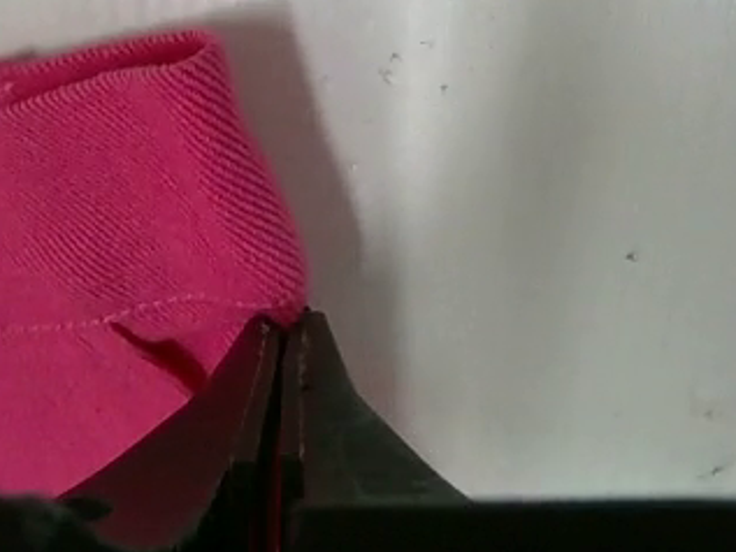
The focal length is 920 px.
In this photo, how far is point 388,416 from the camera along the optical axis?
0.550ft

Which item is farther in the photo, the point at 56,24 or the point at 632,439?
the point at 632,439

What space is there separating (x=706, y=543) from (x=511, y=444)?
5.30 inches

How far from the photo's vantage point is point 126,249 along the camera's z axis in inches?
5.81

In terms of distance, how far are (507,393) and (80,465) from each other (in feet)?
0.26

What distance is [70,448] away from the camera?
0.17 m

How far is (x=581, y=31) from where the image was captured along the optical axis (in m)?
0.13

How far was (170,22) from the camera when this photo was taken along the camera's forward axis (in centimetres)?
13.5

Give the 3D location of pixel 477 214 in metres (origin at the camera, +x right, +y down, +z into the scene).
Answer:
(0.017, -0.010, 0.144)

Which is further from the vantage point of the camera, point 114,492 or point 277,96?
point 277,96

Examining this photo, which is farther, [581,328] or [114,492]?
[581,328]

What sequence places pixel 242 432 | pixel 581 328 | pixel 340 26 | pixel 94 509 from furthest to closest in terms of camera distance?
1. pixel 581 328
2. pixel 340 26
3. pixel 242 432
4. pixel 94 509

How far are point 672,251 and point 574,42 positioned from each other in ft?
0.12

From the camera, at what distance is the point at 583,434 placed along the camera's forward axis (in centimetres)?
16.3

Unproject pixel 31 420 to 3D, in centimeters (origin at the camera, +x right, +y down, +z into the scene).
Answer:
(-6.2, 2.7, 16.8)

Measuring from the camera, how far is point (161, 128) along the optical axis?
0.14 metres

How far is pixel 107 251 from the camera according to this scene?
148mm

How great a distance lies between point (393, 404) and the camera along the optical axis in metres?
0.17

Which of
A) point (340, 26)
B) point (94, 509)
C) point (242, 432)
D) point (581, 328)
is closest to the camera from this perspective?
point (94, 509)

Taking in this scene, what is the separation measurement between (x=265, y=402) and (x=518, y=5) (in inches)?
2.54

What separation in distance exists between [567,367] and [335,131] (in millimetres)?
56

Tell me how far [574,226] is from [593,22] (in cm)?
3.2

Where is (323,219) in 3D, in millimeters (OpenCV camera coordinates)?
(-7, -9, 148)
